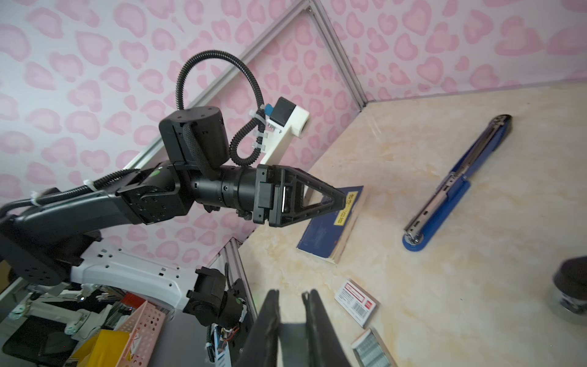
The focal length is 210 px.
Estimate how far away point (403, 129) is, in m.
0.564
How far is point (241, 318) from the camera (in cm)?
47.3
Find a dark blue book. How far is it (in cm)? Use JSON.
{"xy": [323, 241], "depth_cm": 47.5}
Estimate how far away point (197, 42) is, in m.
0.601
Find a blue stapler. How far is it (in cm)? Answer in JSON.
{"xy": [425, 223], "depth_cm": 34.8}
